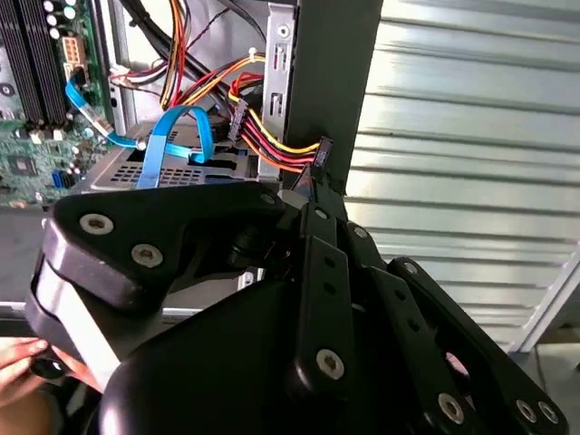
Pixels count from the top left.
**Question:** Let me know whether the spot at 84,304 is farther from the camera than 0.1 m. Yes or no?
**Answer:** no

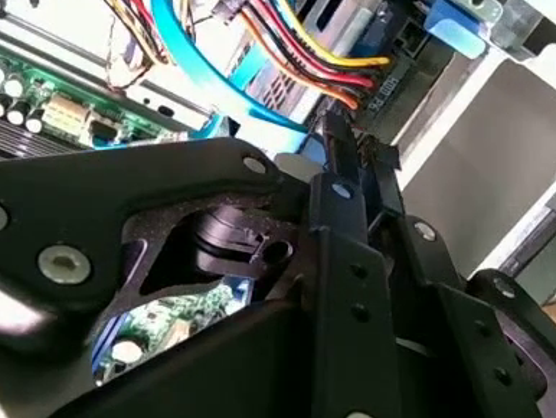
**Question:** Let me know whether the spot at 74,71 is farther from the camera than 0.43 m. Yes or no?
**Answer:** no

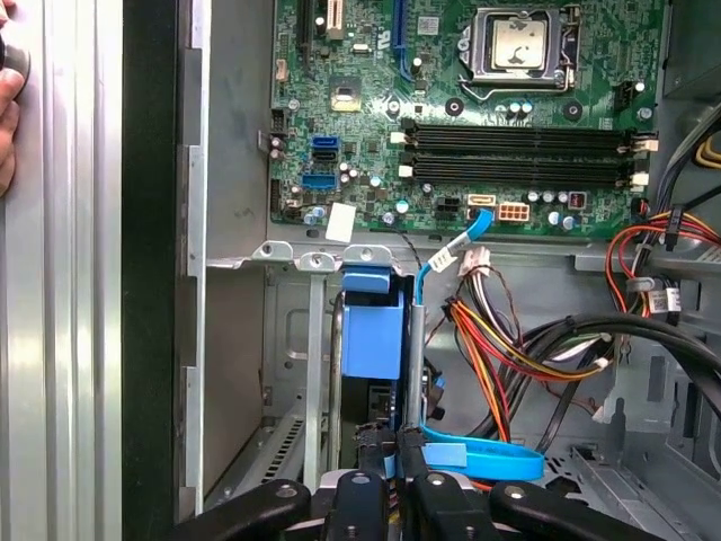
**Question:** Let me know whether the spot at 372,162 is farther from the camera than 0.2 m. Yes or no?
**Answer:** yes

